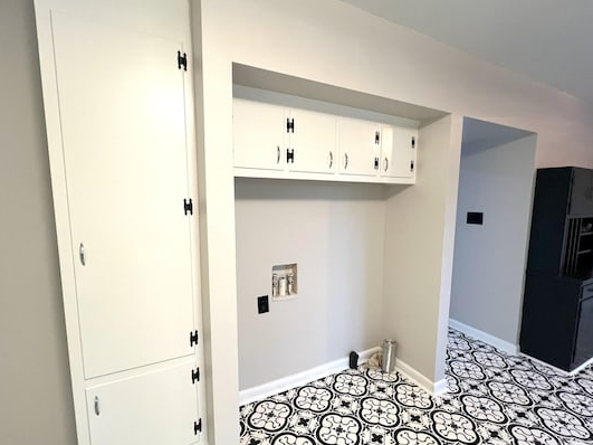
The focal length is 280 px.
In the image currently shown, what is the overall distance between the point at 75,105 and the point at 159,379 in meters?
1.40

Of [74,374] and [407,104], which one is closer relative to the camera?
[74,374]

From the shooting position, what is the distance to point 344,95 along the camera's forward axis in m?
1.78

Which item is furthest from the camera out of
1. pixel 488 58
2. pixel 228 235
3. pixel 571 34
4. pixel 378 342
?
pixel 378 342

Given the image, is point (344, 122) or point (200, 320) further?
point (344, 122)

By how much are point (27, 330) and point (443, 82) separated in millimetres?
2923

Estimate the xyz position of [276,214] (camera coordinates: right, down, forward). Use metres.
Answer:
(-0.14, -0.06, 2.17)

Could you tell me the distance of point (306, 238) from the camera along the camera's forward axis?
2307 mm

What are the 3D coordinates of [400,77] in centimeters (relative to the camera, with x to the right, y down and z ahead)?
(67, -91, 179)

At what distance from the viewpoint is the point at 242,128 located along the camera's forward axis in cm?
173

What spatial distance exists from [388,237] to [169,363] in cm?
196

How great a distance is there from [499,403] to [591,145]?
3.09 m

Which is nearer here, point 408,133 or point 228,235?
point 228,235

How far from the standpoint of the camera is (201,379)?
1.68 m

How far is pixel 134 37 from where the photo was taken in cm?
141

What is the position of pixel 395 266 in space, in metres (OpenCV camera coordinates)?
(0.92, 0.41, 2.53)

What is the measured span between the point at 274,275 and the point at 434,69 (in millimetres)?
1865

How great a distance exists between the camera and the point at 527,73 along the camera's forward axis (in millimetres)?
2267

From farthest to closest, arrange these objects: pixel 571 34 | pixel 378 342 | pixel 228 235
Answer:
pixel 378 342 → pixel 571 34 → pixel 228 235

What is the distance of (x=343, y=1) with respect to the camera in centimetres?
159

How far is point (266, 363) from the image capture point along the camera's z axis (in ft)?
7.37

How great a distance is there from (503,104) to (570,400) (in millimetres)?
2428

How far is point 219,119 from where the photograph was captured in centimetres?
135
